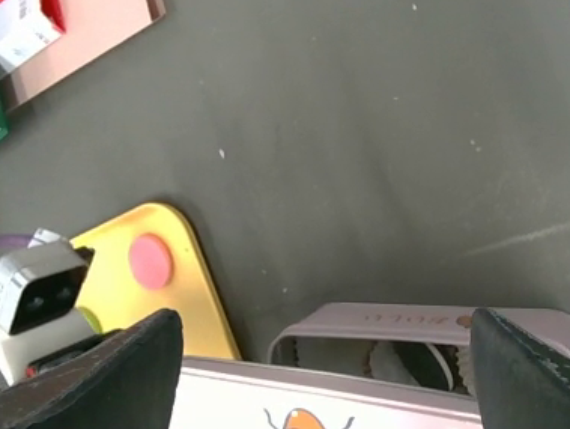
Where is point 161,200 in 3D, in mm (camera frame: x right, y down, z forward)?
(-94, -10, 467)

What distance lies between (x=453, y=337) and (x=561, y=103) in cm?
13.6

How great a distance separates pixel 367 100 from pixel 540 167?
11.0 cm

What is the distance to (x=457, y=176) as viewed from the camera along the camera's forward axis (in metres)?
0.337

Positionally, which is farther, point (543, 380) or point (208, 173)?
point (208, 173)

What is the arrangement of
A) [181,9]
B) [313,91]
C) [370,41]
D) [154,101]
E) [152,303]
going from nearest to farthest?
[370,41]
[313,91]
[181,9]
[154,101]
[152,303]

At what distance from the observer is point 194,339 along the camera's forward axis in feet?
1.545

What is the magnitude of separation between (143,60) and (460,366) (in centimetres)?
31.2

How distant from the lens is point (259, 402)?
0.920ft

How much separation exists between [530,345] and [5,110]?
1.694 ft

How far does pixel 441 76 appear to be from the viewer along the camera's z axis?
33.2 centimetres

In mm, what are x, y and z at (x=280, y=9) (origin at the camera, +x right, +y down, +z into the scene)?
(-2, -130, 381)

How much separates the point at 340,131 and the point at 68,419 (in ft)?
1.002

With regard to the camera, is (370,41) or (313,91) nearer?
(370,41)

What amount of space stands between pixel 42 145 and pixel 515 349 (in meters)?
0.500

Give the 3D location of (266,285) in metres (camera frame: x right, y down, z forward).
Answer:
(-0.012, 0.051, 0.426)

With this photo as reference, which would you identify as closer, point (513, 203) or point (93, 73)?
point (513, 203)

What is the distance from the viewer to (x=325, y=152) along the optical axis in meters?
0.382

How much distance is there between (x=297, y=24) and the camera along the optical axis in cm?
37.7

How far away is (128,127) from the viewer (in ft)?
1.548

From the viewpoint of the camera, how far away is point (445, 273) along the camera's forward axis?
0.351 m

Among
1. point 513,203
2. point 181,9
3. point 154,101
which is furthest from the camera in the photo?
point 154,101

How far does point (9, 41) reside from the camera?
48.7 centimetres
